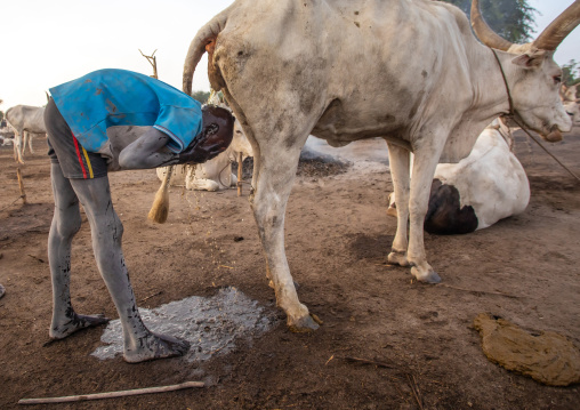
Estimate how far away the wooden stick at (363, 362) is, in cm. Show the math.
Edges: (338, 358), (394, 366)
Real span ≈ 33.5 cm
Span in the image = √((394 − 338)² + (366 − 358)²) = 57 px
Focal length ≈ 400 px
Depth = focal length × real span ÷ span in the image = 400 × 33.5 ÷ 57 = 235.1 cm
